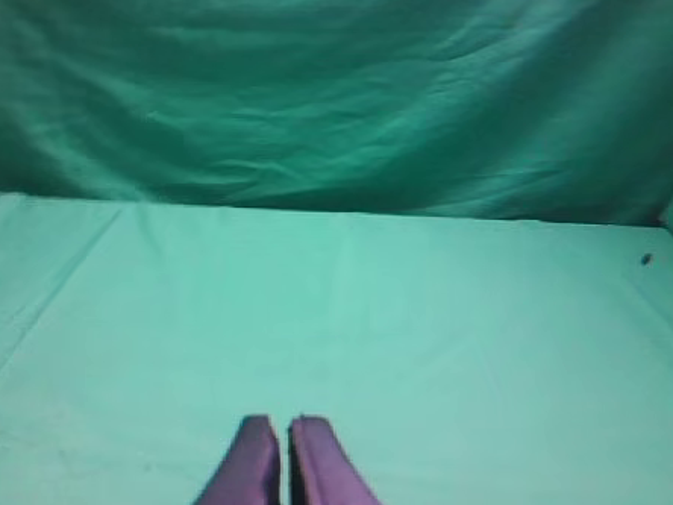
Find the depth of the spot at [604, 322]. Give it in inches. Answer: Approx. 23.1 in
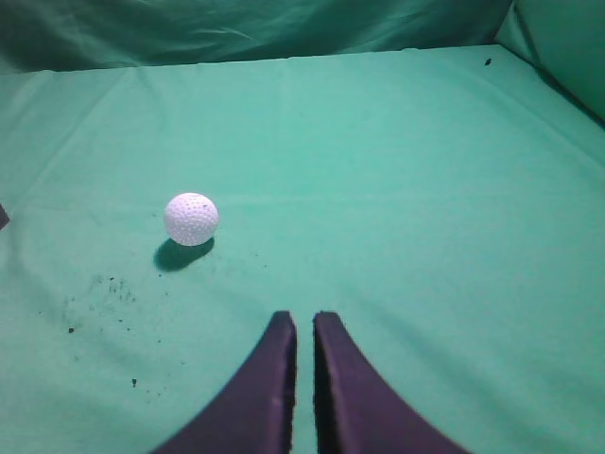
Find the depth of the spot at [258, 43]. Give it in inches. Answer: Approx. 28.4 in
